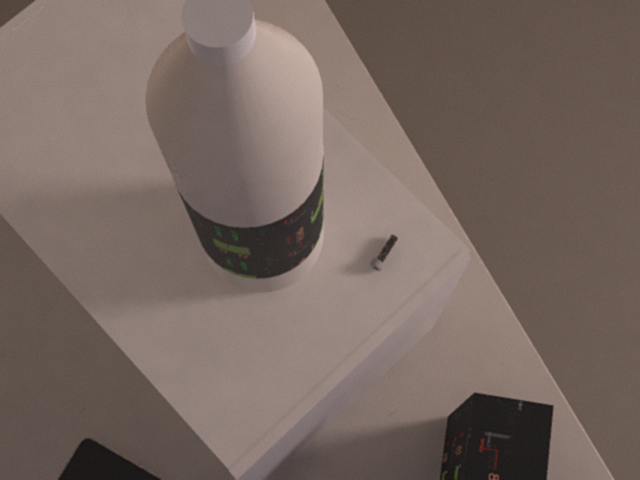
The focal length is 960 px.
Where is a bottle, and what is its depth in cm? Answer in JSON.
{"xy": [243, 142], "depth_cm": 44.8}
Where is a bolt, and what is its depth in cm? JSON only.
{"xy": [383, 253], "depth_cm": 68.7}
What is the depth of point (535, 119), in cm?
188.9
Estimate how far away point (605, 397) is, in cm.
173.2
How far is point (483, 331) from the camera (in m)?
0.928
